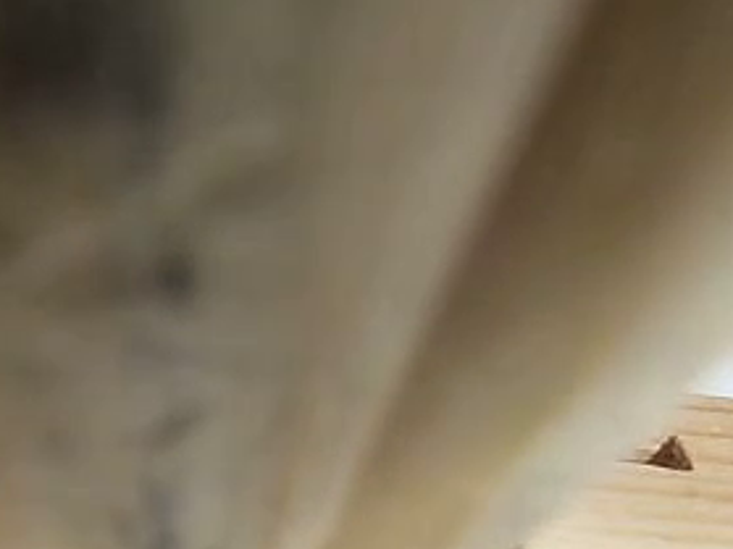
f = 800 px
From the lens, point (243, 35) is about 4 centimetres away.
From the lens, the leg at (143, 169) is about 4 centimetres away.
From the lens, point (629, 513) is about 18 centimetres away.
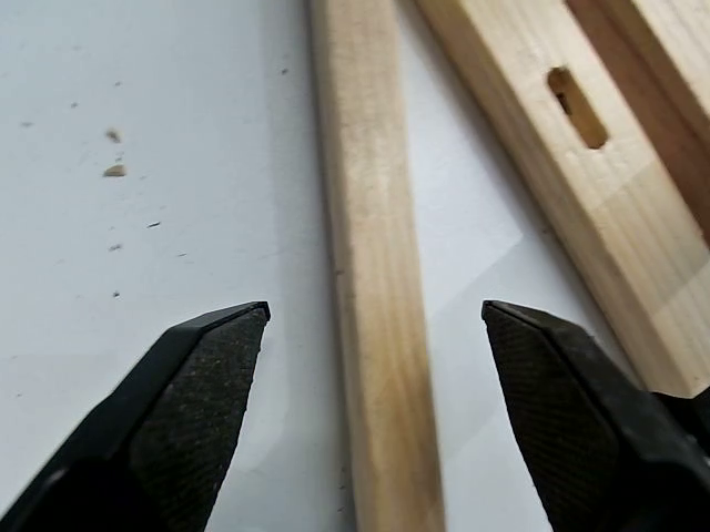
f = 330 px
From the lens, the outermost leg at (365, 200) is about 11 centimetres away.
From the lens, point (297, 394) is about 11 centimetres away.
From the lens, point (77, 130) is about 11 centimetres away.
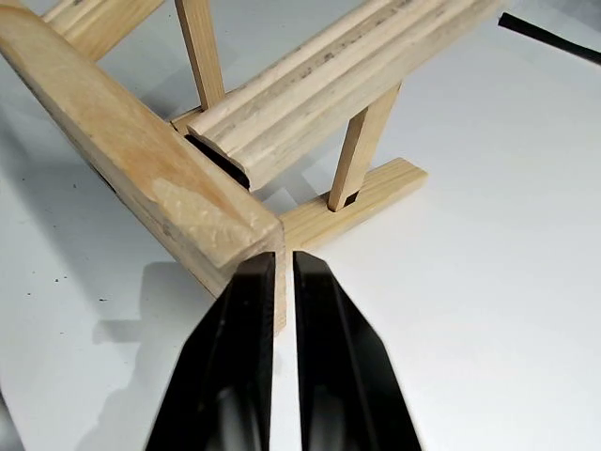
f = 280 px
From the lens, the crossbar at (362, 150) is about 18 centimetres away.
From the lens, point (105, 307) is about 21 centimetres away.
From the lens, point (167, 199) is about 10 centimetres away.
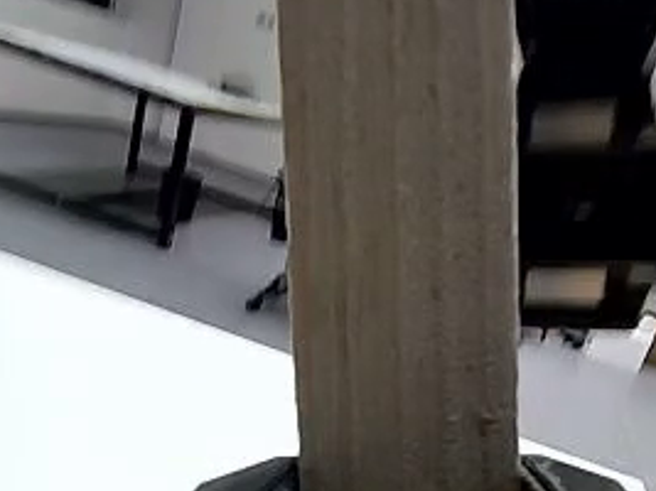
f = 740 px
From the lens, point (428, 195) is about 9 centimetres away.
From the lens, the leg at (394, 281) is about 9 centimetres away.
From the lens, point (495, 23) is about 9 centimetres away.
